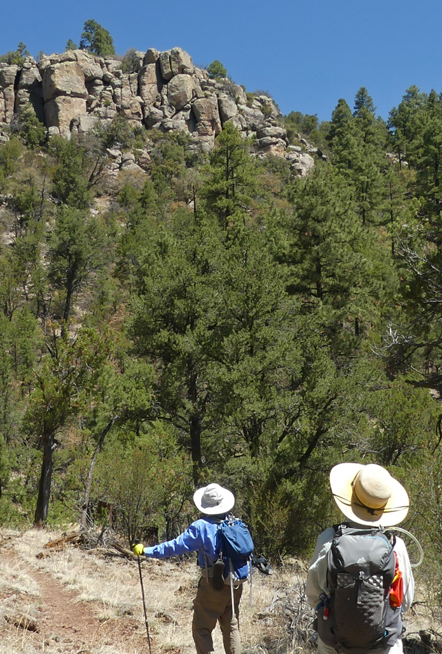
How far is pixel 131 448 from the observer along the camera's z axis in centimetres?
2362

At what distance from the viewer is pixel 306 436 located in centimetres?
1889

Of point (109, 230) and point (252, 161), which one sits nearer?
point (252, 161)

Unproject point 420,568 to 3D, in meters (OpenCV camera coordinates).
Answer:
(2.69, 3.27, 9.88)

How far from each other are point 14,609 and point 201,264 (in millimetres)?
12498

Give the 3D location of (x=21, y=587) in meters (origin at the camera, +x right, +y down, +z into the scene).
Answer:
(-3.23, 4.22, 11.70)

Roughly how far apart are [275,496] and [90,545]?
5.78m

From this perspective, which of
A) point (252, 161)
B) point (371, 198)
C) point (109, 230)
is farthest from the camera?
point (109, 230)

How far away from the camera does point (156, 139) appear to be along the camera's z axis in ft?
249

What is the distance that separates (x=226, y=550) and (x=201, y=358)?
1255cm

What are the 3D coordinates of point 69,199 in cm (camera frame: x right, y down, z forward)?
(-1173, -983, 5667)

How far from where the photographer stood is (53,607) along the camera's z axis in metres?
11.1

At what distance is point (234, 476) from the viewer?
59.4 ft

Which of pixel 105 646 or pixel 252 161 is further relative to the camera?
pixel 252 161

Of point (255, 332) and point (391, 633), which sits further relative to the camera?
point (255, 332)

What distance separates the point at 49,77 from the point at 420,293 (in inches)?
3099

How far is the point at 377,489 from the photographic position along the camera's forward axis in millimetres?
3911

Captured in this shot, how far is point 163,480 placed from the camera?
70.0 feet

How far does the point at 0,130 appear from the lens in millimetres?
75084

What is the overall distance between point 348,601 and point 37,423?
69.2 ft

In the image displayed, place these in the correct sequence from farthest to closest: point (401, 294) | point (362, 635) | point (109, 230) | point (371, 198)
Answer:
point (109, 230)
point (371, 198)
point (401, 294)
point (362, 635)

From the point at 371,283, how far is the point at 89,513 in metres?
11.3
